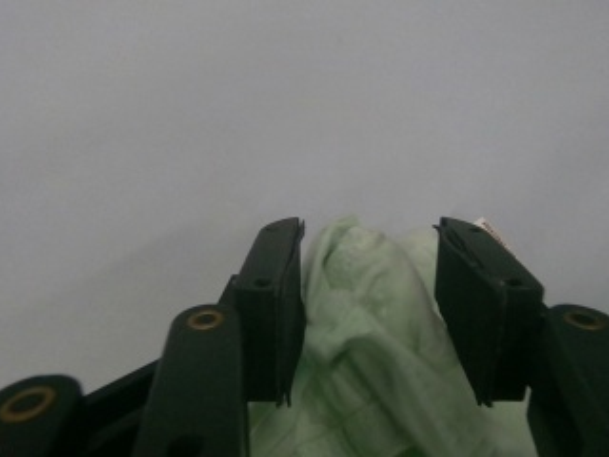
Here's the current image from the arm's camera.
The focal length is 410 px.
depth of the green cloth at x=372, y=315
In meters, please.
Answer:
0.11 m
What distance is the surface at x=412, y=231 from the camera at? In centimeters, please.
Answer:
16 cm
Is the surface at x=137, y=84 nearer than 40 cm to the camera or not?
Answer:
Yes
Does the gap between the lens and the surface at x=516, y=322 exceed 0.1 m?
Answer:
No
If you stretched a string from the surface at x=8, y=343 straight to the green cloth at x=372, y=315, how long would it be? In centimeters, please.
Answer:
10 cm
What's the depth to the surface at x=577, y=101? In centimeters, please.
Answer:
20 cm
